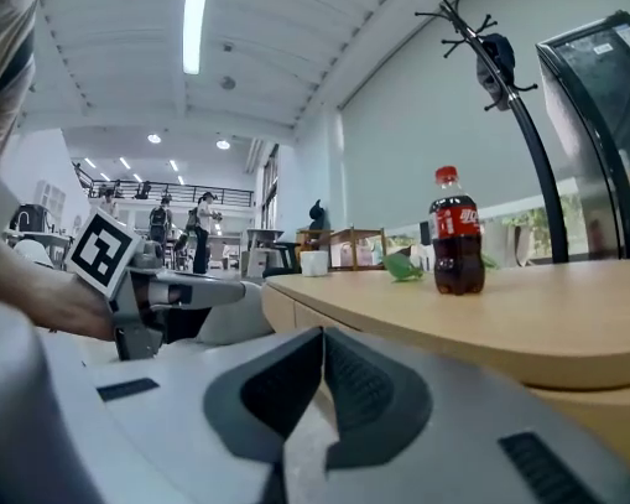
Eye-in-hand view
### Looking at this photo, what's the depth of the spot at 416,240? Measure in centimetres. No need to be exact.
Approx. 130 centimetres

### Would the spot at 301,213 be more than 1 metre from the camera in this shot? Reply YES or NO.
YES

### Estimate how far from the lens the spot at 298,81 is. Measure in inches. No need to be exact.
Approx. 78 inches

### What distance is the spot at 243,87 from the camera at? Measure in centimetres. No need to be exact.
Approx. 201 centimetres

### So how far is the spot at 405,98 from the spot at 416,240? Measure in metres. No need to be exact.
Approx. 1.27 metres

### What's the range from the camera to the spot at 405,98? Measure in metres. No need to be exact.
Approx. 1.21 metres

